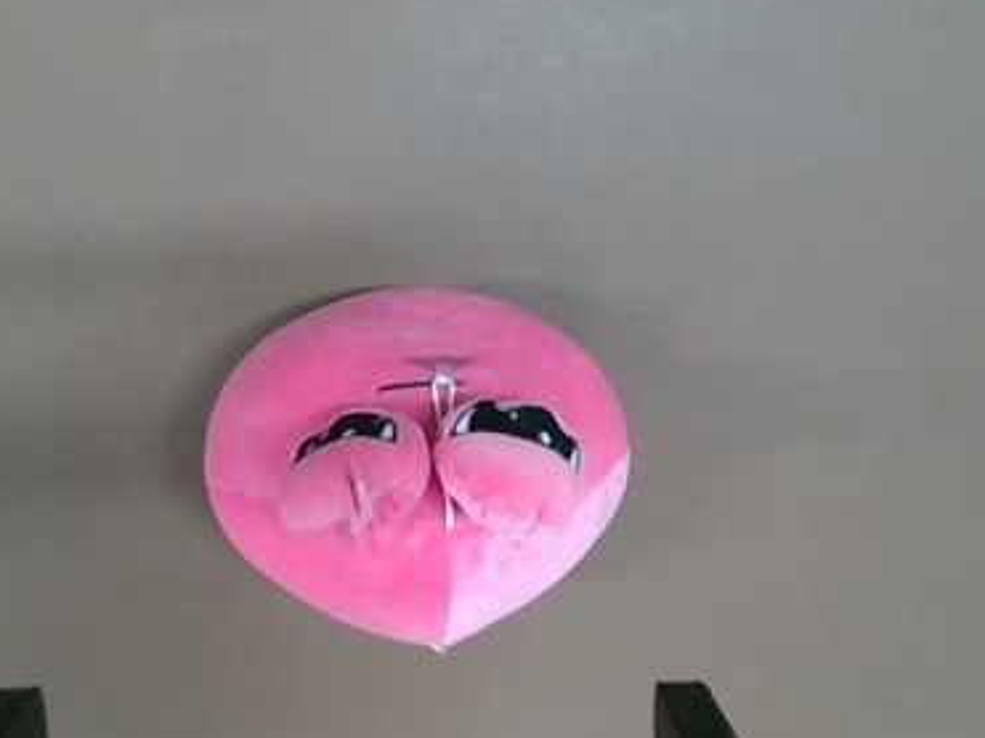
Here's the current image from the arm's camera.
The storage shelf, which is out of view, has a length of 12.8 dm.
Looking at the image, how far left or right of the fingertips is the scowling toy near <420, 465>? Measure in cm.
Right 1.3 cm.
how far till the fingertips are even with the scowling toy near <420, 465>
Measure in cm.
20.0 cm.
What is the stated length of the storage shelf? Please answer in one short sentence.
The storage shelf is 12.8 dm long.
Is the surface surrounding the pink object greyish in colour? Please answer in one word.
Yes
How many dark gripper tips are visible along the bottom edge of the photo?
Two tips
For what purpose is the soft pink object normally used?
Playing or cuddling
